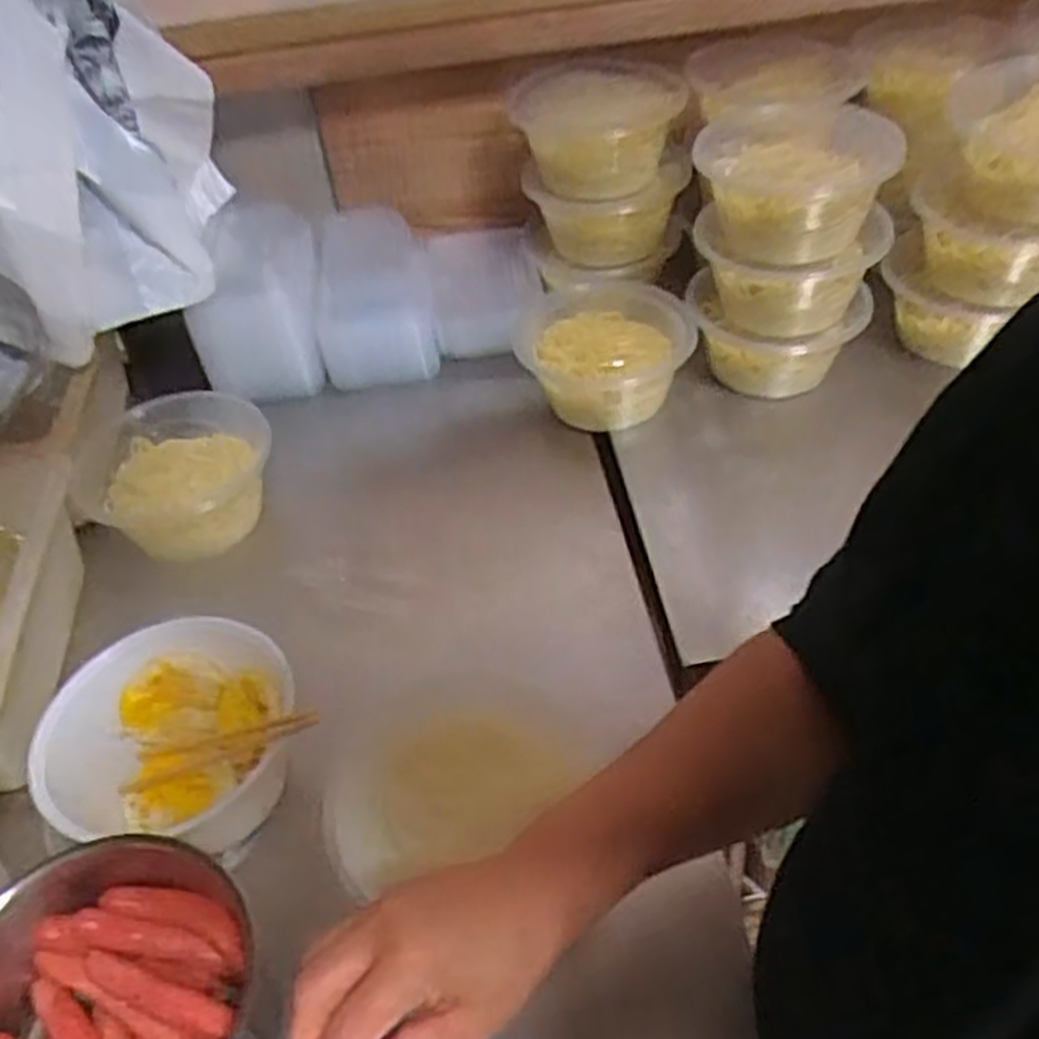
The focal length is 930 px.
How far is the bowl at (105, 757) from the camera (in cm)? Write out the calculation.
Opposite edges: (29, 747), (286, 747)
Actual span ≈ 17.5 cm
Apparent span = 286 - 29 = 257 px
Depth = focal length · actual span / apparent span = 930 · 17.5 / 257 = 63.3 cm
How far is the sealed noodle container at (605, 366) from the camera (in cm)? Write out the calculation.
Opposite edges: (512, 344), (697, 344)
Actual span ≈ 18.3 cm
Apparent span = 697 - 512 = 185 px
Depth = focal length · actual span / apparent span = 930 · 18.3 / 185 = 92.0 cm
